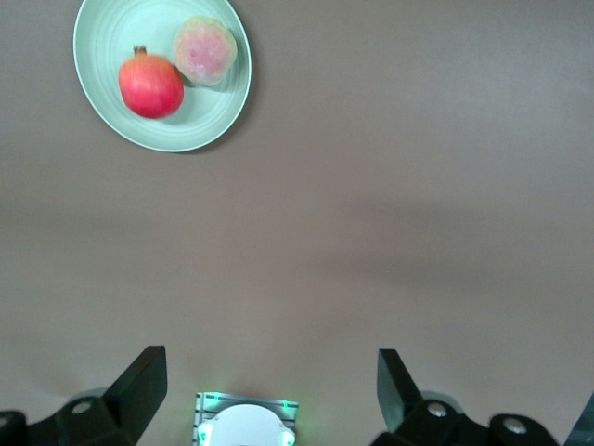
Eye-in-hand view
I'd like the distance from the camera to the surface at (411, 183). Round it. About 0.54 metres from the camera.
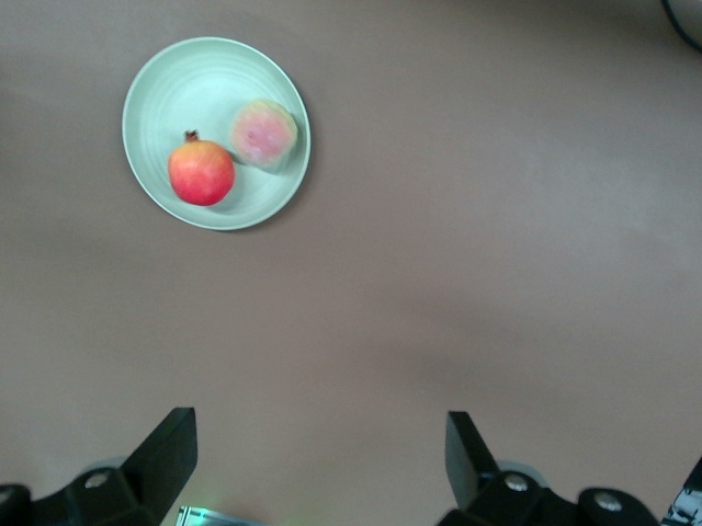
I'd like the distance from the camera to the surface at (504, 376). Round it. About 0.62 metres from the camera.
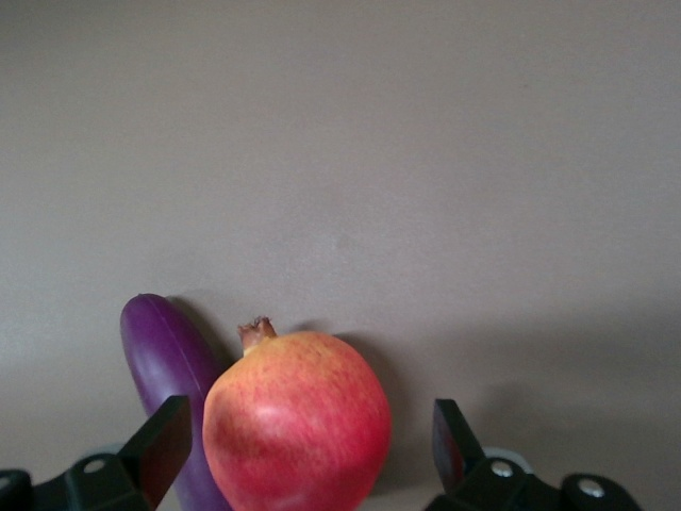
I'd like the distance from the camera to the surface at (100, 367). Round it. About 0.25 metres from the camera.
